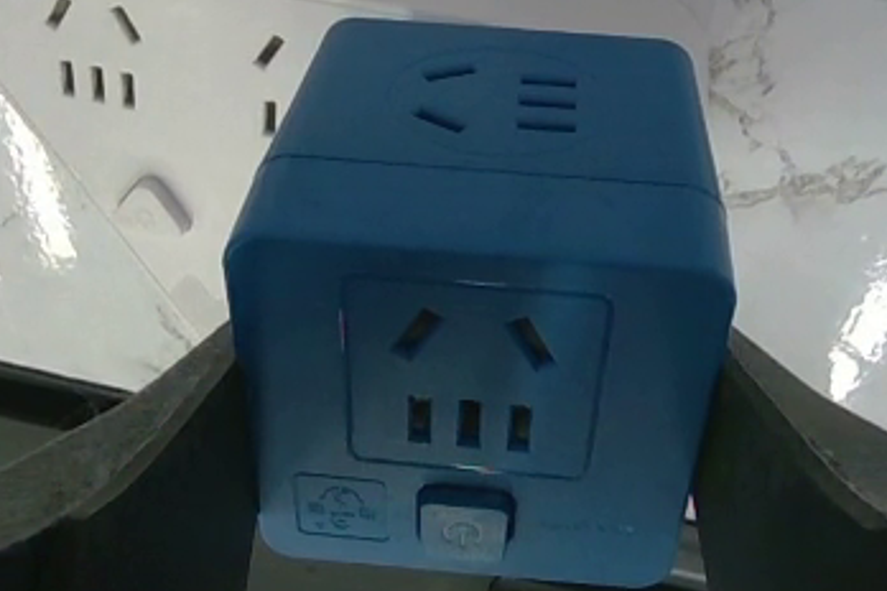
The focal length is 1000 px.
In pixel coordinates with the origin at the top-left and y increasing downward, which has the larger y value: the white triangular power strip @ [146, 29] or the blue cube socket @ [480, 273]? the blue cube socket
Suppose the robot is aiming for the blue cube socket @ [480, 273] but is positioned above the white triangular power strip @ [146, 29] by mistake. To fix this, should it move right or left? right
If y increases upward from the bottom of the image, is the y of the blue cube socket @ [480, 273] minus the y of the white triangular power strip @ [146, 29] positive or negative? negative
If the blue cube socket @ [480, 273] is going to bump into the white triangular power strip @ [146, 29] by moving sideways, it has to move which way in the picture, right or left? left
